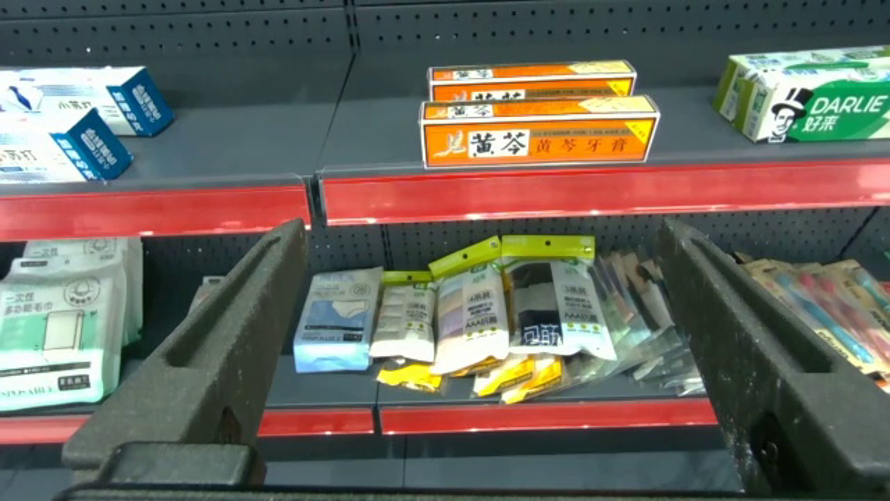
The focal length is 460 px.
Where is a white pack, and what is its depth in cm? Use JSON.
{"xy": [63, 292], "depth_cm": 72.0}
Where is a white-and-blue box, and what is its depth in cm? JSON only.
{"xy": [60, 146], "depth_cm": 36.3}
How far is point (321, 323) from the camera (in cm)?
74.3
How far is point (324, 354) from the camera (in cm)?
71.4
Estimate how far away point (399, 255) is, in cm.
84.6
